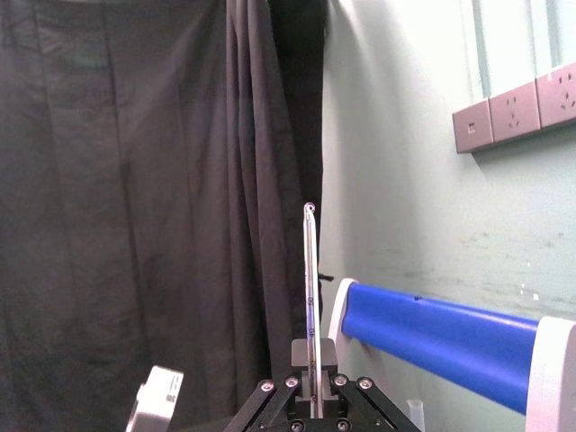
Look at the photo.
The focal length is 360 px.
In the real scene, the spot at pixel (38, 183) and the spot at pixel (221, 371) are separated by 77 cm, point to point.
The camera is separated from the spot at pixel (221, 371) by 103 cm.
Along the camera's viewing axis, the spot at pixel (319, 179) is 118 cm out.
The camera depth at the spot at pixel (38, 183) is 103 cm.
